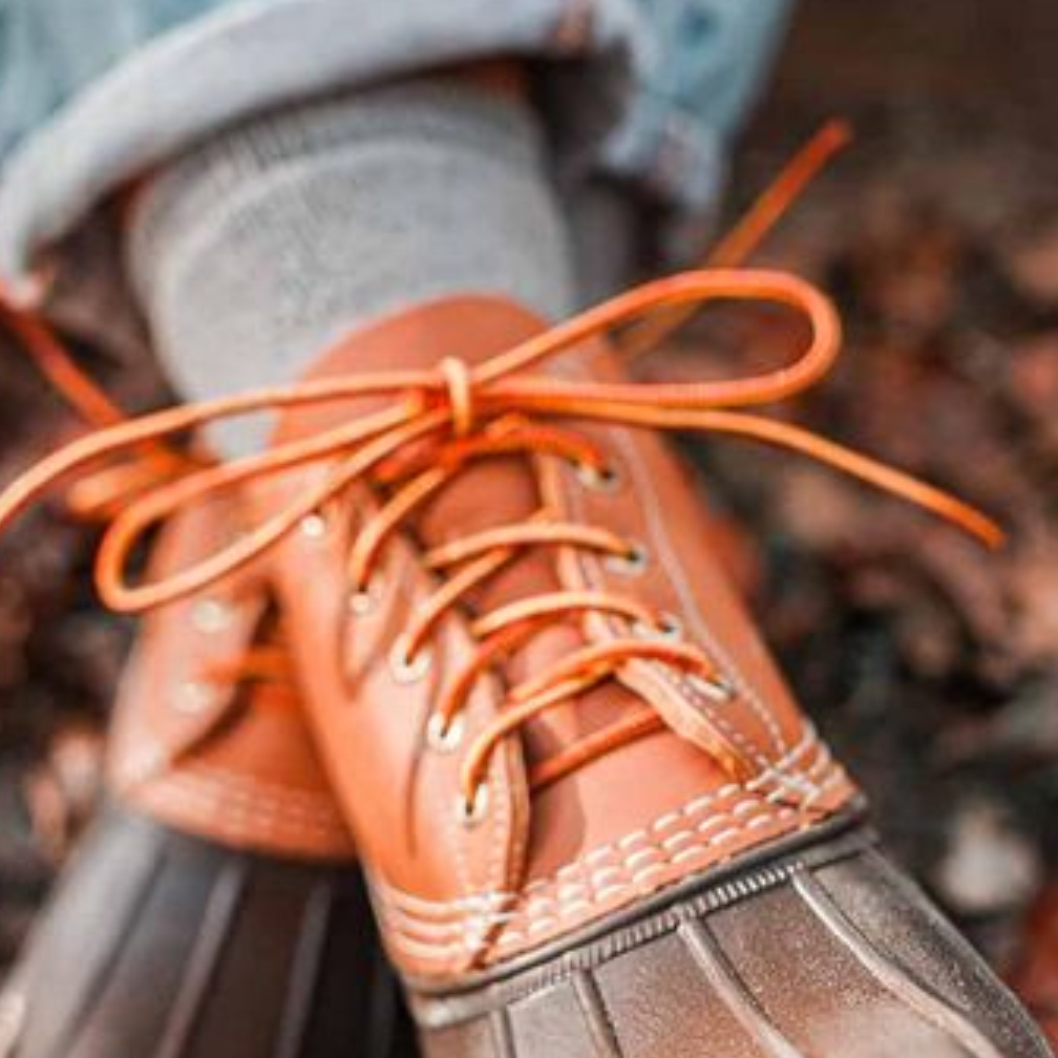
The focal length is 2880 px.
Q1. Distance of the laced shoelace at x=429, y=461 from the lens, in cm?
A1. 57.9 centimeters

